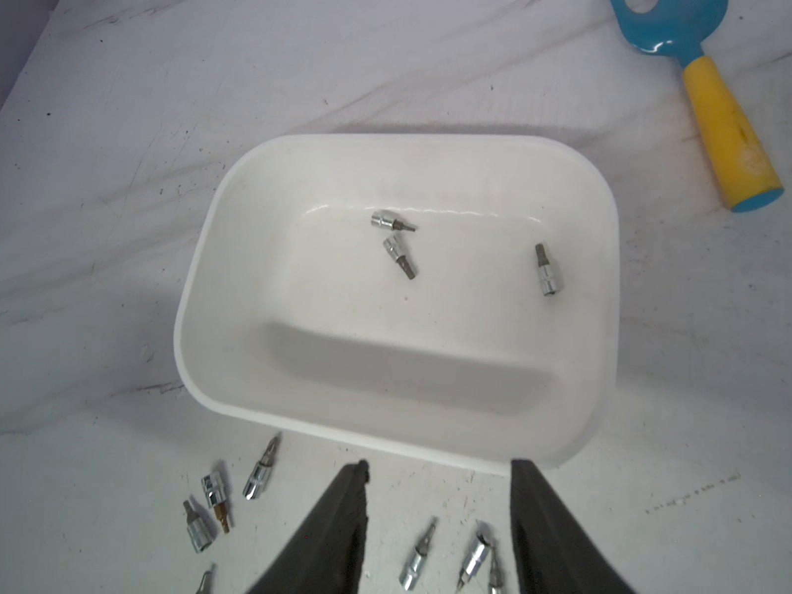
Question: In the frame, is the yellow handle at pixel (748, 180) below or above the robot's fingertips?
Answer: Above.

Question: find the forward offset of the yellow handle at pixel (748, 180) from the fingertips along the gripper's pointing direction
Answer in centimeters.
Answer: 14.5 cm.

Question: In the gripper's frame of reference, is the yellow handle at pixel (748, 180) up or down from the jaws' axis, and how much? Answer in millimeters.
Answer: 54 mm up.

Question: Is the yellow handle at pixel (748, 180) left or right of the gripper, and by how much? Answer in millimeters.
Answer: 187 mm right.

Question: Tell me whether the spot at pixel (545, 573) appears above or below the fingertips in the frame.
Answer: Below.

